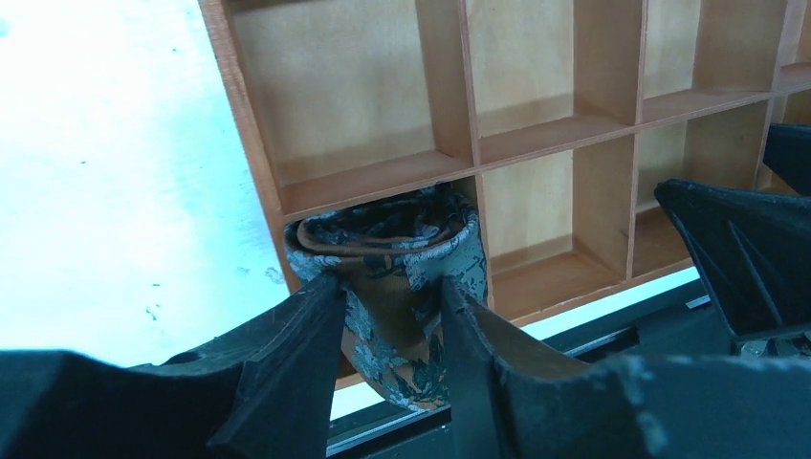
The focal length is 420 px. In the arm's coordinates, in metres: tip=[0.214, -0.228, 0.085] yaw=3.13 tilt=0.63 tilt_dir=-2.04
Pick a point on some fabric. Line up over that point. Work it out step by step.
Fabric: pixel (401, 241)
Spot straight below the gripper: (388, 281)
Offset right in the image ≈ 0.005 m
Offset up in the image ≈ 0.014 m
Image right, in the arm's axes = (cos(yaw), sin(yaw)) = (cos(3.13), sin(3.13)) = (-1.000, 0.012)
Image up, in the arm's axes = (-sin(yaw), cos(yaw)) = (-0.012, -1.000)
Move = offset right · image right + offset up · image up = 0.005 · (-1.000, 0.012) + 0.014 · (-0.012, -1.000) = (-0.005, -0.014) m
Target = tip + move = (0.214, -0.228) + (-0.005, -0.014) = (0.209, -0.242) m
Distance to move = √((-0.005)² + (-0.014)²) = 0.015 m
Lined up already (within 0.02 m)? 0.015 < 0.02, so yes
